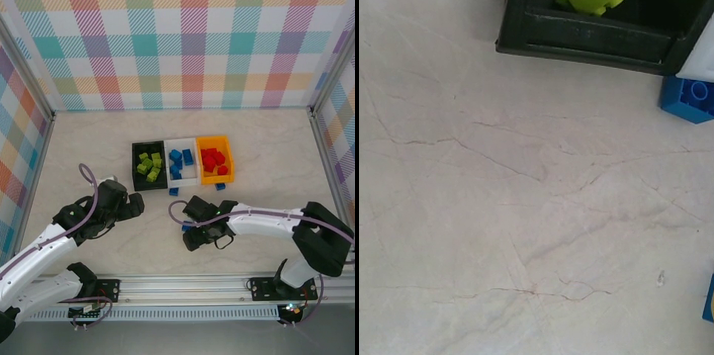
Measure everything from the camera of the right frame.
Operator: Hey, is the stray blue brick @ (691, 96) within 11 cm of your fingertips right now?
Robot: no
